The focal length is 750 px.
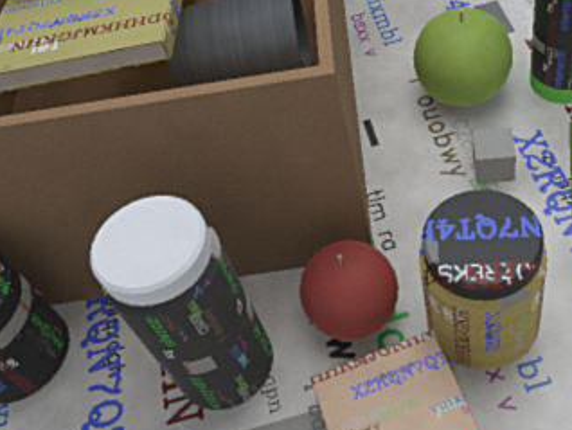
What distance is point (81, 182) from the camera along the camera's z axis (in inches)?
17.19

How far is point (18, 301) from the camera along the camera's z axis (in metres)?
0.458

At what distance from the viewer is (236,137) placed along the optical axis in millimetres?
410

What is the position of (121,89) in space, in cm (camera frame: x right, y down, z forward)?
(-13.9, -10.8, 65.8)

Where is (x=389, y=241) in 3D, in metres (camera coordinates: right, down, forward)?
(0.071, 0.018, 0.511)

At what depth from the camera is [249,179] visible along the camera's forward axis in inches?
17.23

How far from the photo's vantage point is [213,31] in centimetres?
55.6

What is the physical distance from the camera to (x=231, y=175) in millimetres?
435

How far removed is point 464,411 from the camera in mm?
403

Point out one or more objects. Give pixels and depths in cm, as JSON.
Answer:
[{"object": "jar", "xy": [482, 277], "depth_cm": 37.0}, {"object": "cube", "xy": [493, 155], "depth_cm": 50.1}]

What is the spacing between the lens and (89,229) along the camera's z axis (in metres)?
0.472
